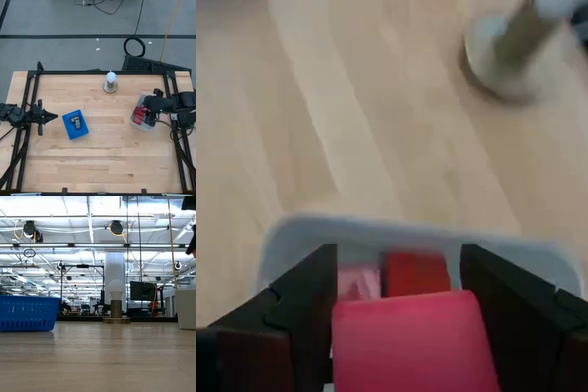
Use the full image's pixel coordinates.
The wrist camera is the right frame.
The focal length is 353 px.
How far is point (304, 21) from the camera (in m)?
0.35
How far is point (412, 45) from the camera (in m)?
0.36
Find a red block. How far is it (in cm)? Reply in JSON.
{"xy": [413, 338], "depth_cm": 8.5}
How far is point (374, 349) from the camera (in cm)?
8.3
